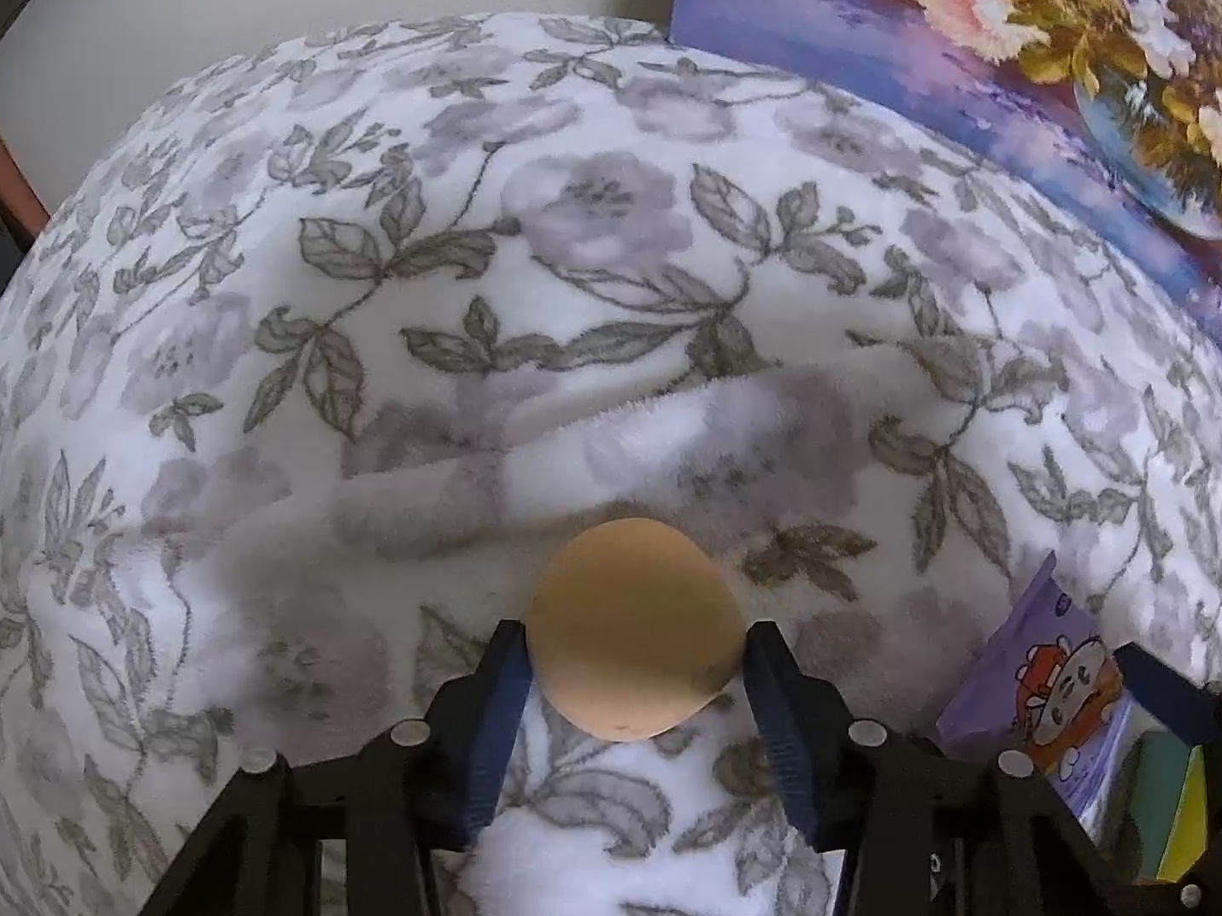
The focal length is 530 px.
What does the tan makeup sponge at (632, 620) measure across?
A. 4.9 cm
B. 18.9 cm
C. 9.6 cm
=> A
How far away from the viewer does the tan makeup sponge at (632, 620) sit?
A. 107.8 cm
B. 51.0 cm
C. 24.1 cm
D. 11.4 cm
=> D
